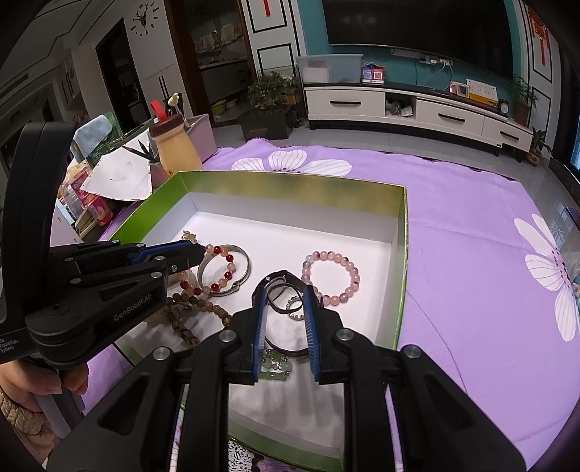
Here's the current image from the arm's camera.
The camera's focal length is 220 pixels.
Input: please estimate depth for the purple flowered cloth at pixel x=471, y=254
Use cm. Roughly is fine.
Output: Somewhere near 19 cm.
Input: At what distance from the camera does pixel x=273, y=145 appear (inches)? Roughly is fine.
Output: 17 in or so.
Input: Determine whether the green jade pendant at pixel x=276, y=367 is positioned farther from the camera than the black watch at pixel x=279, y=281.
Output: no
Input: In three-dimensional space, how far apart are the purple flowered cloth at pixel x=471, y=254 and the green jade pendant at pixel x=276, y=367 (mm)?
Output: Roughly 235 mm.
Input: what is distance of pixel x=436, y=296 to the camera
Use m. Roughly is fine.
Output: Close to 0.17 m.
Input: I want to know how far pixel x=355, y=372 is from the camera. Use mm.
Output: Close to 59 mm.
